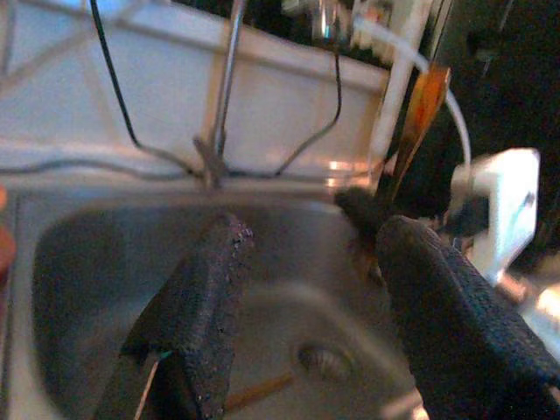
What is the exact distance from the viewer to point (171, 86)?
496 millimetres

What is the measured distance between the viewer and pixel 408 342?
0.262 ft

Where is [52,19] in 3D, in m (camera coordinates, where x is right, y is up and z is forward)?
(-0.257, 0.212, 0.388)

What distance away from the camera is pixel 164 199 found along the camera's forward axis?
47.2 centimetres

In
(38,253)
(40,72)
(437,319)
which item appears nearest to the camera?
(437,319)

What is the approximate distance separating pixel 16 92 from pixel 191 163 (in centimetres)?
22.8

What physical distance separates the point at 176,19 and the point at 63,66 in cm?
14.8

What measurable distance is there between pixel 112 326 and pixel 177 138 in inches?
10.91

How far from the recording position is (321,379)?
490 mm

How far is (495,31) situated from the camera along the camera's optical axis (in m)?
0.494

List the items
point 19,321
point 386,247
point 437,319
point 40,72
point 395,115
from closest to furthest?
1. point 437,319
2. point 386,247
3. point 19,321
4. point 40,72
5. point 395,115

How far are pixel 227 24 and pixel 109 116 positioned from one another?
20.4 cm

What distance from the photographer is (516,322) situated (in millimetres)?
62

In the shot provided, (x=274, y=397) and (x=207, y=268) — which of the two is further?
(x=274, y=397)

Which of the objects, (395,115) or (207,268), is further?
(395,115)

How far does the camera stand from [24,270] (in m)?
0.277

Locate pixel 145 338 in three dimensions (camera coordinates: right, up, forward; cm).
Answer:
(-2.4, -2.2, 6.2)

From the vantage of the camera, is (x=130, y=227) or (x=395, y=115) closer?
(x=130, y=227)

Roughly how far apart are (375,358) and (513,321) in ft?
1.735

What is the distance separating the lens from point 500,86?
1.608ft

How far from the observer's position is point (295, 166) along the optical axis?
26.86 inches

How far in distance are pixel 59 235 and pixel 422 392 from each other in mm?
388

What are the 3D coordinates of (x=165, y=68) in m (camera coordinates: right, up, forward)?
(-0.162, 0.195, 0.482)
